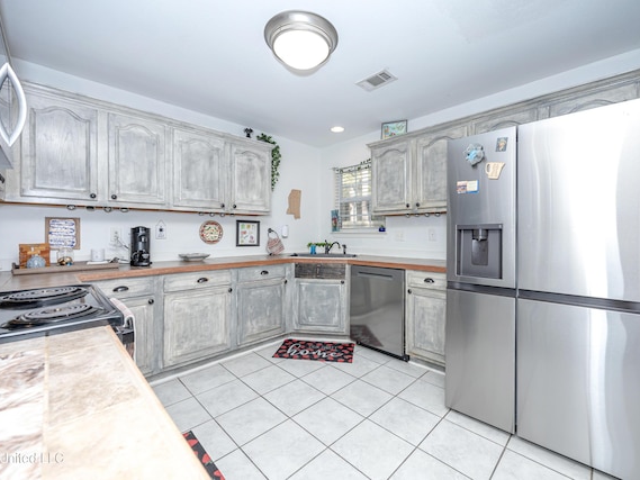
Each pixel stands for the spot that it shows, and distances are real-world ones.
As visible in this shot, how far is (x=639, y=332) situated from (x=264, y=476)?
1.91m

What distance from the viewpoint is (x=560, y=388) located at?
1.54 meters

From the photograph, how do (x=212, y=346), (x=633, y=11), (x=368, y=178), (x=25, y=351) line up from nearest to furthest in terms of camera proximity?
(x=25, y=351) → (x=633, y=11) → (x=212, y=346) → (x=368, y=178)

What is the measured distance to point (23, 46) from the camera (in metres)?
2.10

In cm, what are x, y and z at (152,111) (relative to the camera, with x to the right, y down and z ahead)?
(-157, -120, 284)

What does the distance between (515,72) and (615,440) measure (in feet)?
8.10

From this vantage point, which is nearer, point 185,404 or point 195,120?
point 185,404

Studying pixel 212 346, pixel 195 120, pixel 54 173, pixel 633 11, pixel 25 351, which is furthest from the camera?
pixel 195 120

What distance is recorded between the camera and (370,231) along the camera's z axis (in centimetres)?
374

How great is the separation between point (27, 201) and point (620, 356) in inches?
142

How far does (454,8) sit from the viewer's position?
168cm

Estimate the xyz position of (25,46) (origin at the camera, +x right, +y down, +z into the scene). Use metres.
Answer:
(-2.02, -1.33, 2.10)

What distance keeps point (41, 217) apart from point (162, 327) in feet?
4.15

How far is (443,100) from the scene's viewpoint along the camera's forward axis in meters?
2.82

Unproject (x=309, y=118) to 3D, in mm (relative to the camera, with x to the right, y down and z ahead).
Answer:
(-106, -1321, 3255)

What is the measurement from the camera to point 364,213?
383 cm

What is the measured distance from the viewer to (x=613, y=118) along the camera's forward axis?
141 centimetres

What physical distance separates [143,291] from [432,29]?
8.86 ft

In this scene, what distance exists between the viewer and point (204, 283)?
2.61 m

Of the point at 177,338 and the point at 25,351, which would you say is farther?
the point at 177,338

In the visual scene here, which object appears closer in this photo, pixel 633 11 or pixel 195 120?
pixel 633 11

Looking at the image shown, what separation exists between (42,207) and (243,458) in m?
2.37

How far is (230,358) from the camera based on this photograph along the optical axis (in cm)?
281
